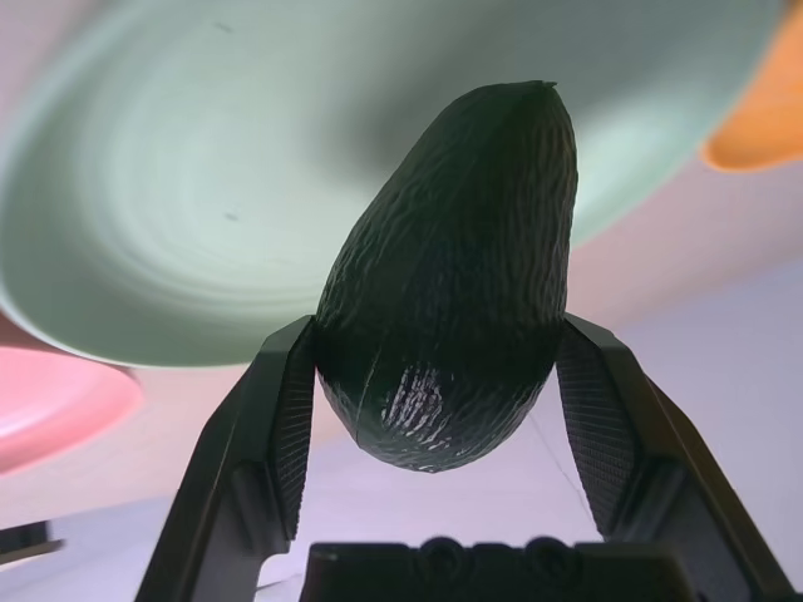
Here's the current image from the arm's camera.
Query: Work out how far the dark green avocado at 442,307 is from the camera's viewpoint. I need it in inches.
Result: 3.9 inches
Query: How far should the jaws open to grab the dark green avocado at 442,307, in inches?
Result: 2.0 inches
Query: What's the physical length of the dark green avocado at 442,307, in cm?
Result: 9.0 centimeters
